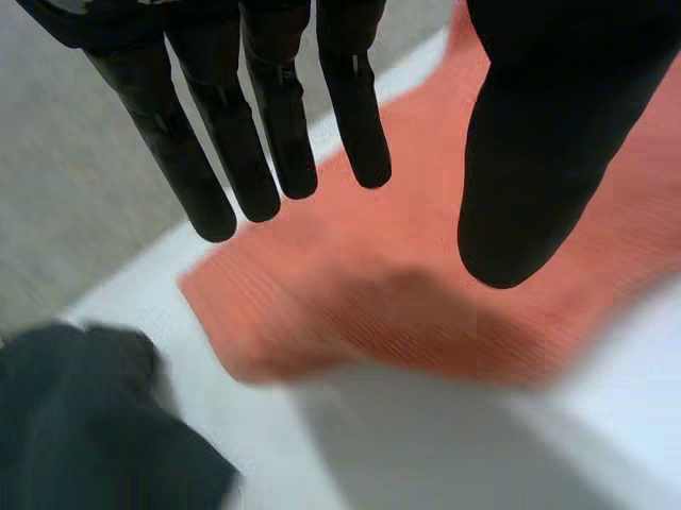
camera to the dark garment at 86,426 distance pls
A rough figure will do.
19 centimetres.
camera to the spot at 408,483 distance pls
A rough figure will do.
17 centimetres.
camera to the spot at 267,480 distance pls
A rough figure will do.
21 centimetres.
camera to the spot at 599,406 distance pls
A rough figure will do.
16 centimetres.
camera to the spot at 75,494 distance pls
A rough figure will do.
17 centimetres.
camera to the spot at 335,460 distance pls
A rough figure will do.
20 centimetres.
